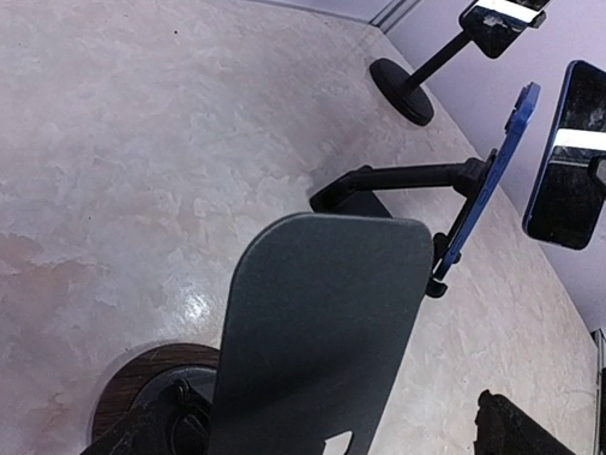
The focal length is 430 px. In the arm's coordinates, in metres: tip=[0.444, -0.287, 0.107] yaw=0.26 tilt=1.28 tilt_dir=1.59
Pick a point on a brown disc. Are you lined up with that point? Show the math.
Brown disc: at (163, 358)
Going straight down, the gripper lands at: (288, 434)
Gap right in the image ≈ -0.014 m
Gap up in the image ≈ 0.044 m
Image right, in the arm's axes = (cos(yaw), sin(yaw)) = (cos(0.26), sin(0.26)) = (0.966, 0.257)
Image up, in the arm's axes = (-sin(yaw), cos(yaw)) = (-0.257, 0.966)
Move = gap right × image right + gap up × image up = -0.014 × (0.966, 0.257) + 0.044 × (-0.257, 0.966) = (-0.025, 0.039) m
Goal = tip + move = (0.444, -0.287) + (-0.025, 0.039) = (0.419, -0.248) m
Length of the move = √((-0.025)² + 0.039²) = 0.046 m
Lined up (within 0.02 m)? 0.046 ≥ 0.02, so no
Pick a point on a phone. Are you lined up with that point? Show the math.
Phone: at (567, 202)
Going straight down, the gripper lands at: (288, 434)
Gap right in the image ≈ 0.225 m
Gap up in the image ≈ 0.179 m
Image right, in the arm's axes = (cos(yaw), sin(yaw)) = (cos(0.26), sin(0.26)) = (0.966, 0.257)
Image up, in the arm's axes = (-sin(yaw), cos(yaw)) = (-0.257, 0.966)
Move = gap right × image right + gap up × image up = 0.225 × (0.966, 0.257) + 0.179 × (-0.257, 0.966) = (0.171, 0.231) m
Goal = tip + move = (0.444, -0.287) + (0.171, 0.231) = (0.615, -0.056) m
Length of the move = √(0.171² + 0.231²) = 0.287 m
Lined up (within 0.02 m)? 0.287 ≥ 0.02, so no
